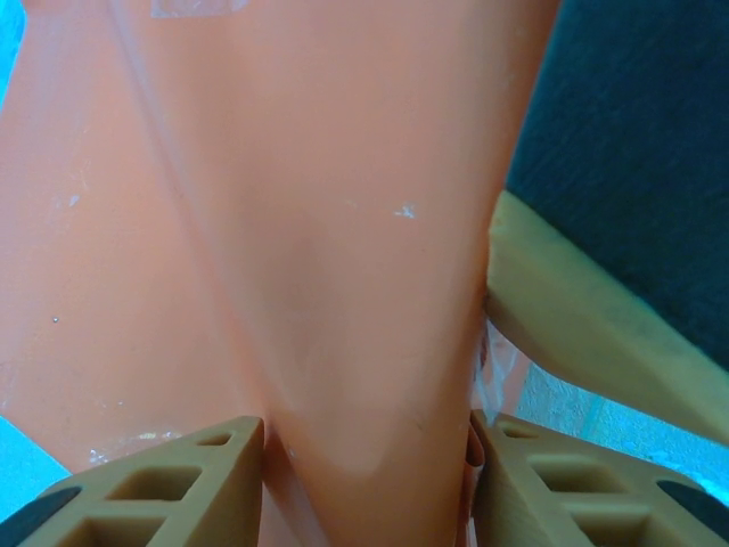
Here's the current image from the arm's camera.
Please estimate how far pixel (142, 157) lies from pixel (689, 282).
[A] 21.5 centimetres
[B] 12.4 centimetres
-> [B] 12.4 centimetres
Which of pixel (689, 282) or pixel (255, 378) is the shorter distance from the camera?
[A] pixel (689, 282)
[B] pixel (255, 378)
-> [A] pixel (689, 282)
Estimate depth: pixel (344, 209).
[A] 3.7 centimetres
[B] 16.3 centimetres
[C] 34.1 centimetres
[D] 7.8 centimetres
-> [D] 7.8 centimetres
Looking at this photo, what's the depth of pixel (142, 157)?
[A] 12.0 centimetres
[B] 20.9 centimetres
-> [A] 12.0 centimetres
